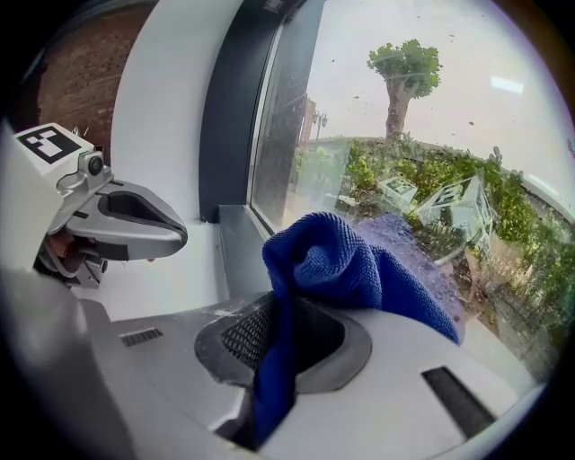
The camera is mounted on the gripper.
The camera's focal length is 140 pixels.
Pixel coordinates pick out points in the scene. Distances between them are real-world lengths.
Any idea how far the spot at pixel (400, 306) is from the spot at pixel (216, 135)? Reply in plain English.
The vector from the spot at pixel (400, 306) to the spot at pixel (216, 135) has a length of 38.7 cm.

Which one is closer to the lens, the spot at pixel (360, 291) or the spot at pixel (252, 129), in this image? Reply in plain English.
Between the spot at pixel (360, 291) and the spot at pixel (252, 129), the lens is nearest to the spot at pixel (360, 291).

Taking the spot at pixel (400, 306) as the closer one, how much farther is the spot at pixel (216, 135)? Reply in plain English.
The range offset of the spot at pixel (216, 135) beyond the spot at pixel (400, 306) is 19.3 cm.

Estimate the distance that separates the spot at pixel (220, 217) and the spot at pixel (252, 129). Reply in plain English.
In the real scene, the spot at pixel (220, 217) and the spot at pixel (252, 129) are separated by 22.2 cm, point to point.

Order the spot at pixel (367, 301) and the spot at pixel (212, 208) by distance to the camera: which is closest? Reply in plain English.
Between the spot at pixel (367, 301) and the spot at pixel (212, 208), the lens is nearest to the spot at pixel (367, 301).

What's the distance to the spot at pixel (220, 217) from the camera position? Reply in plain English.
The range from the camera to the spot at pixel (220, 217) is 28.5 cm.

